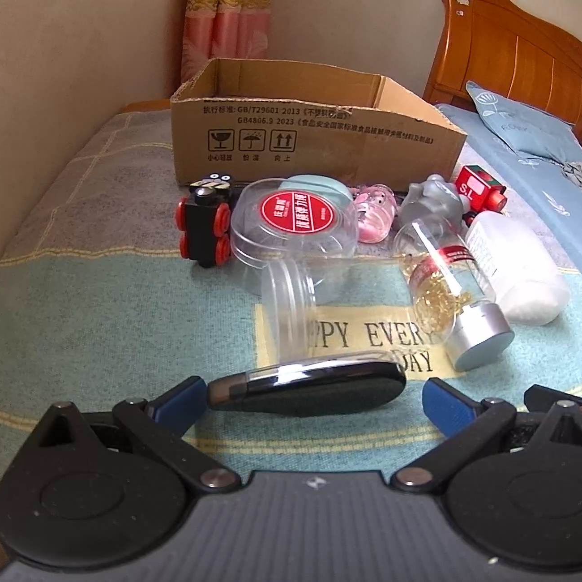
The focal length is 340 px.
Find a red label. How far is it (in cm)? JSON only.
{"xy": [291, 211], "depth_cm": 19.1}
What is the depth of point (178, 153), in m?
0.23
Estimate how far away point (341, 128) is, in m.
0.24
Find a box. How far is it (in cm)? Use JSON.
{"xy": [246, 120], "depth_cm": 22.1}
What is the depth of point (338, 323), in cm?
19.3
